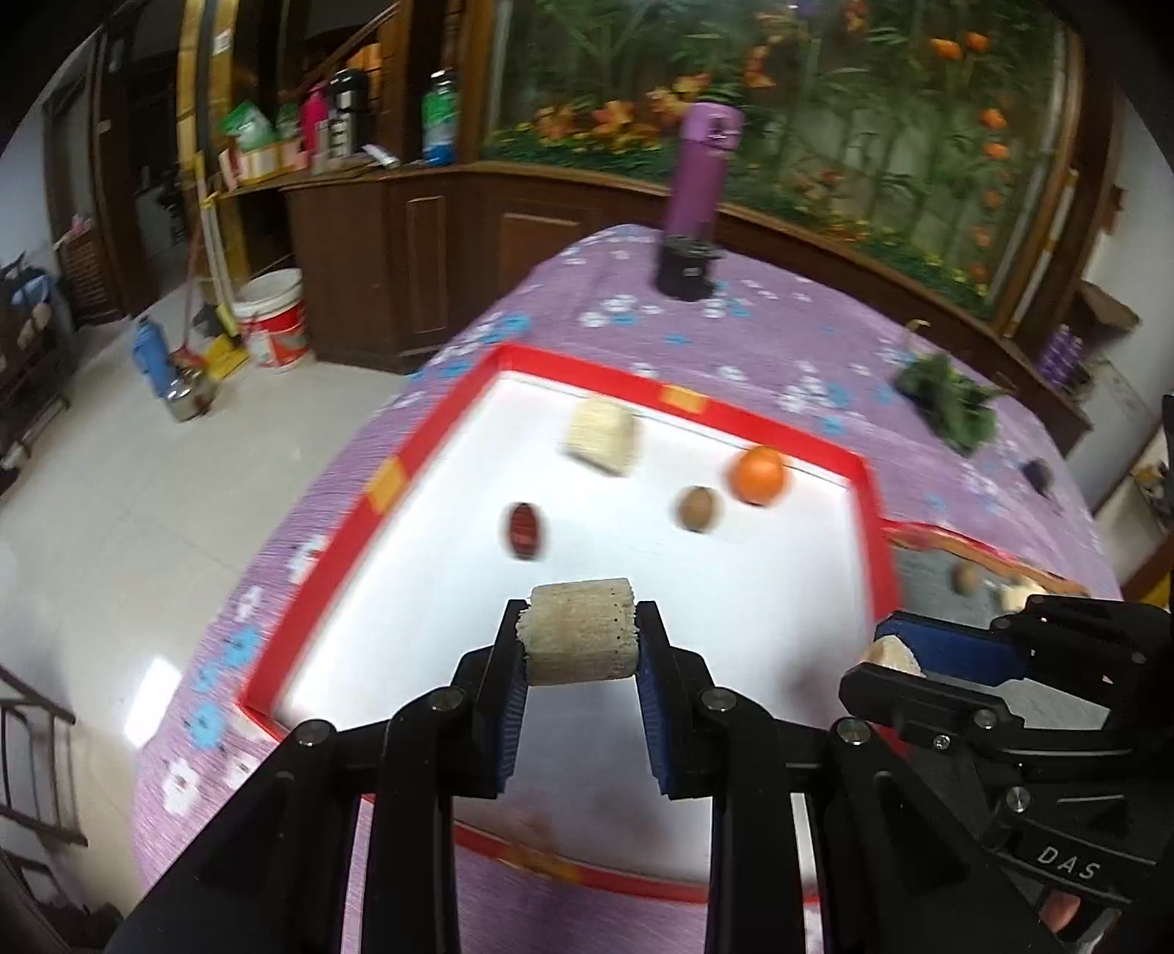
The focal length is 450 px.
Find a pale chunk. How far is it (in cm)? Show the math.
Location: (580, 641)
Edges: (518, 638), (635, 627)
Span in pixels = sqrt((635 - 518)^2 + (638 - 627)^2) = 118 px
Physical span ≈ 2.7 cm
Depth = focal length * physical span / span in pixels = 450 * 2.7 / 118 = 10.3 cm
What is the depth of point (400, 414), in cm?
26.5
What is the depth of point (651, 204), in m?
1.04
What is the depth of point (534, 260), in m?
1.24
